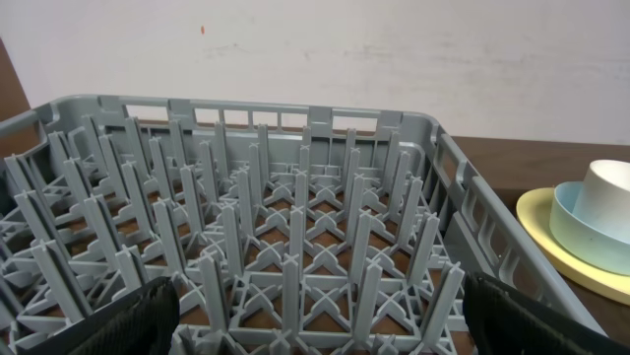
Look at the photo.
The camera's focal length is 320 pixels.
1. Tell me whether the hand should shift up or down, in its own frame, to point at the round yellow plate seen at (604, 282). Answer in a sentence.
Move down.
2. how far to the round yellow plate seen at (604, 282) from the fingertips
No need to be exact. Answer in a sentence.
That's about 34 cm.
